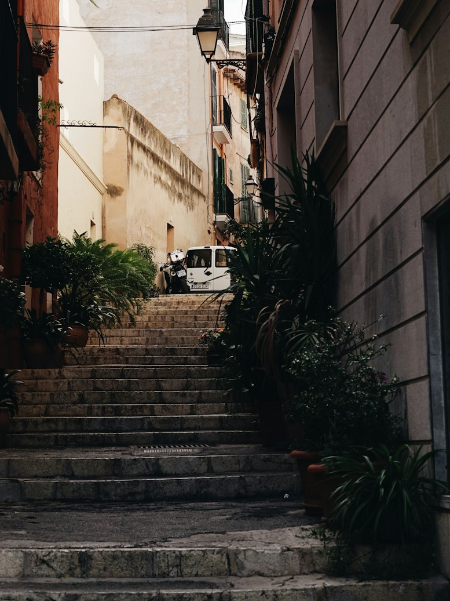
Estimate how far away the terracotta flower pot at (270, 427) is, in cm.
942.2
